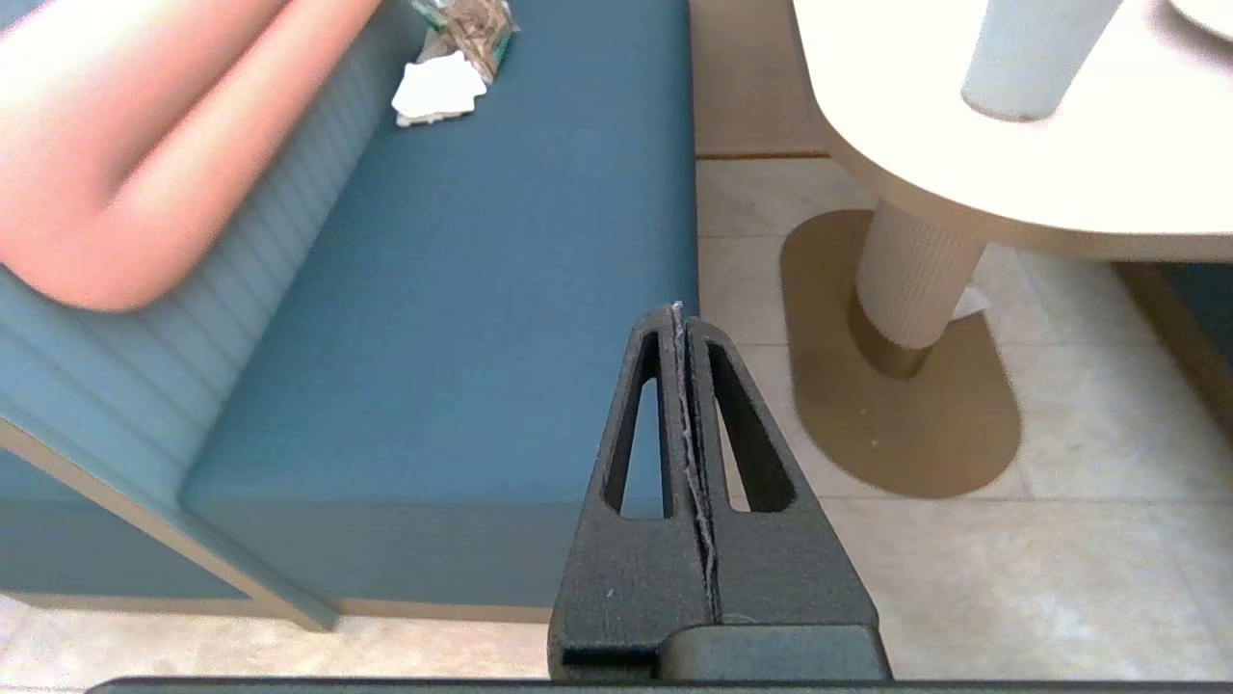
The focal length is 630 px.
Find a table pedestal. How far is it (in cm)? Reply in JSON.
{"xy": [901, 387], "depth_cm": 129.5}
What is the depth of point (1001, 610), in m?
1.017
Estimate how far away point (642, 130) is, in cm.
97.1
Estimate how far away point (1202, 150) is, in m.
0.376
